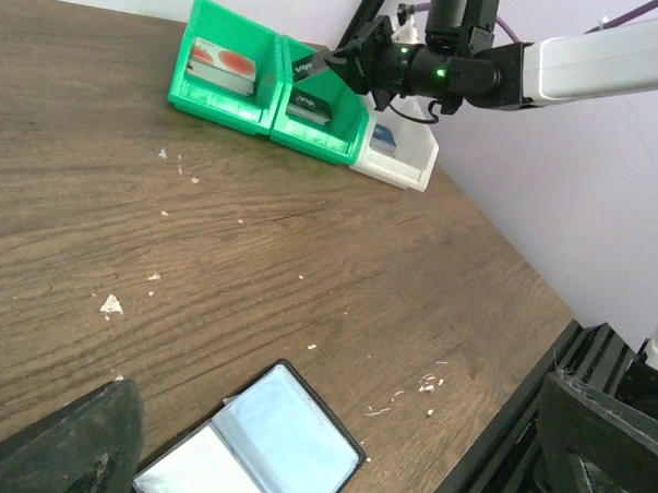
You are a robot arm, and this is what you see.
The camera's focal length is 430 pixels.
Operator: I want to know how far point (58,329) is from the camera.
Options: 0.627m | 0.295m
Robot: 0.295m
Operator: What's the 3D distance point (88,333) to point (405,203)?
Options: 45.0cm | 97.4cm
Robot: 45.0cm
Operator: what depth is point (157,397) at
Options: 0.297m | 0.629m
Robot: 0.297m
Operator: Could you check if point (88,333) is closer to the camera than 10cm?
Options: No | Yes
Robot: No
